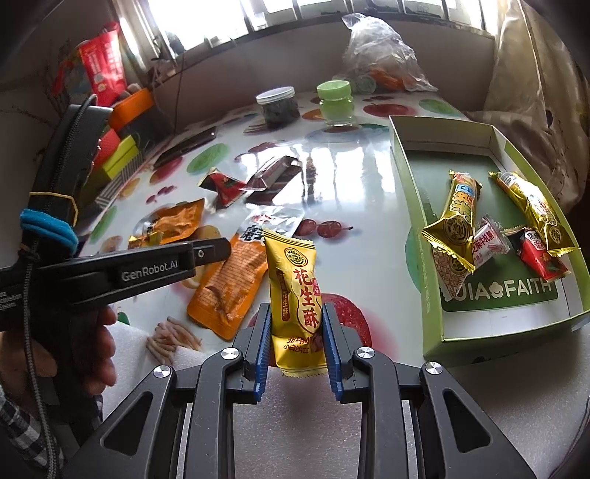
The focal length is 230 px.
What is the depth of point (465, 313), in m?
0.109
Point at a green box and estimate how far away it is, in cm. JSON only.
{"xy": [470, 321], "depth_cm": 10.5}
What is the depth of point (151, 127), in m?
0.585
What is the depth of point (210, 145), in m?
0.392
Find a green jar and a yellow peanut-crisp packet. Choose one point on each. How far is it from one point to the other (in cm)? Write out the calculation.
Green jar: at (335, 94), depth ≈ 27.1 cm
Yellow peanut-crisp packet: at (295, 296), depth ≈ 10.5 cm
Gap in the image plane ≈ 25.8 cm
Depth gap = 27.1 − 10.5 = 16.6 cm
Total distance = √(gap in the image plane² + depth gap²) = √(25.8² + 16.6²) = 30.7 cm
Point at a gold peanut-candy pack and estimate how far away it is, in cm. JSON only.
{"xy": [451, 233], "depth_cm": 10.3}
